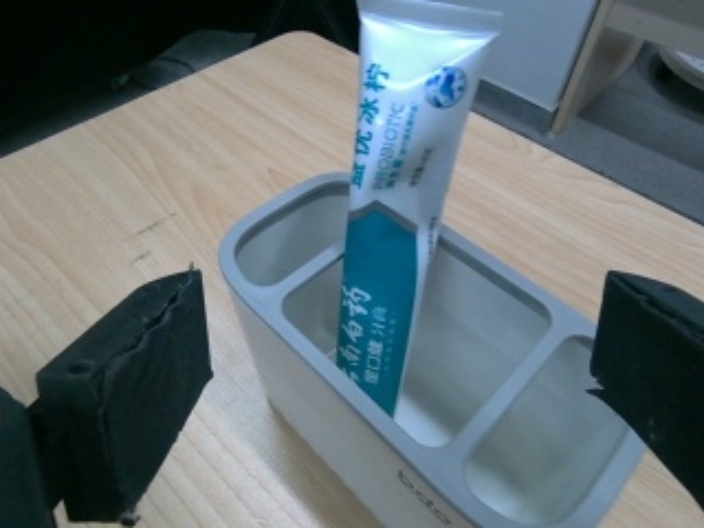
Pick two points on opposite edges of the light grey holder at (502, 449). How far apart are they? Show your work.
Actual size: about 14.6 cm
Opposite edges: (221, 247), (611, 503)
Apparent size = sqrt((611 - 221)^2 + (503 - 247)^2) = 467 px
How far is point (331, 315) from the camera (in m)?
0.198
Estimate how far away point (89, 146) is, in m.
0.386
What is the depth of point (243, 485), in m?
0.230
